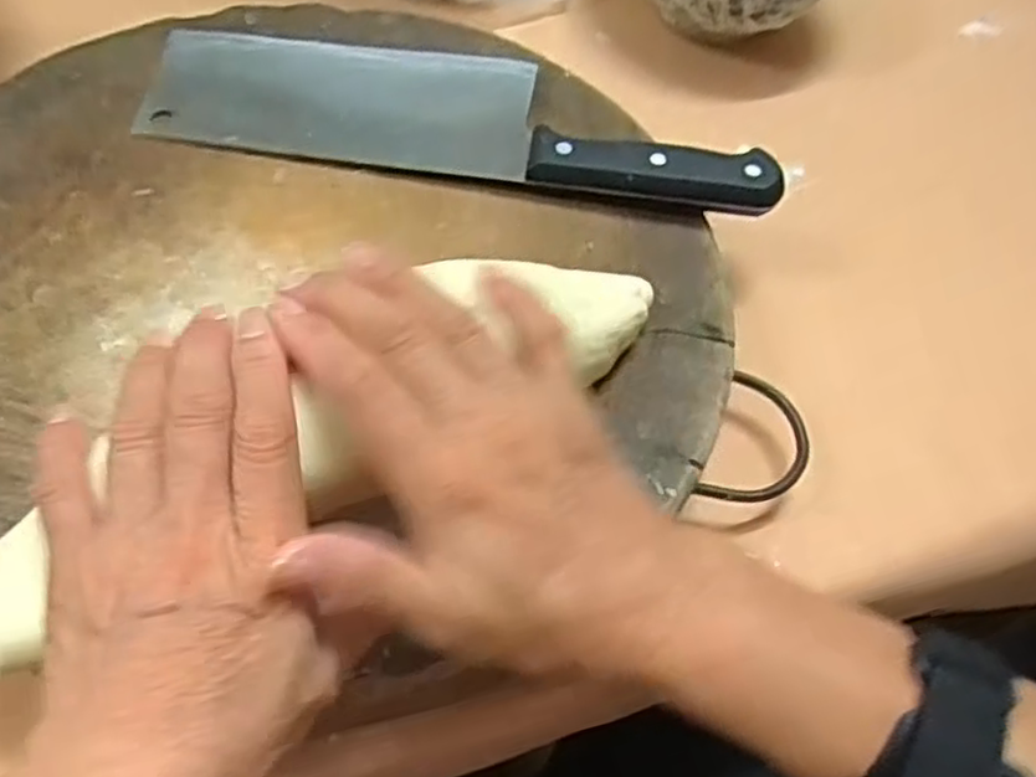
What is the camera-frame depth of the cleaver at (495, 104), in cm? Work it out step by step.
Edges: (148, 91), (785, 177)
Physical span across the line of sight ≈ 30.1 cm
Span in pixels = √((785 - 148)² + (177 - 91)²) = 643 px
Focal length ≈ 860 px
Depth = focal length × physical span / span in pixels = 860 × 30.1 / 643 = 40.3 cm
